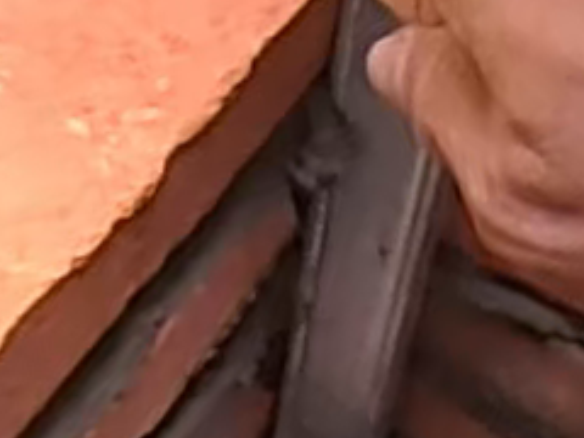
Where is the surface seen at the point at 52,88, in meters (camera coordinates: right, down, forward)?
(-0.051, -0.028, 0.365)

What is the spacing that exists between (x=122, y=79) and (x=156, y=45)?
1.3 centimetres

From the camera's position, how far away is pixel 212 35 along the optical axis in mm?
379

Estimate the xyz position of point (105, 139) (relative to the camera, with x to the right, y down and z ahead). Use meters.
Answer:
(-0.039, -0.017, 0.359)

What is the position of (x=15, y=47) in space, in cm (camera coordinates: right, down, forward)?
(-6.0, -3.7, 37.0)

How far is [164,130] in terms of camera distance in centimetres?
36.3

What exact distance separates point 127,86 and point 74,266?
46 mm

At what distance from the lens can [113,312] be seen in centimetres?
38.3

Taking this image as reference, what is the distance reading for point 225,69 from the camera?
37.4 cm

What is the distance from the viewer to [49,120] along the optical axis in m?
0.360

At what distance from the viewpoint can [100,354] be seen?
0.392 meters

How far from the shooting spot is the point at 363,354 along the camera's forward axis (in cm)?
54.3

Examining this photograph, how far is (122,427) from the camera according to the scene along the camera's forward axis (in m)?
0.432

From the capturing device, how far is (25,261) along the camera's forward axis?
340mm

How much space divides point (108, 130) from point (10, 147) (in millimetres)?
21
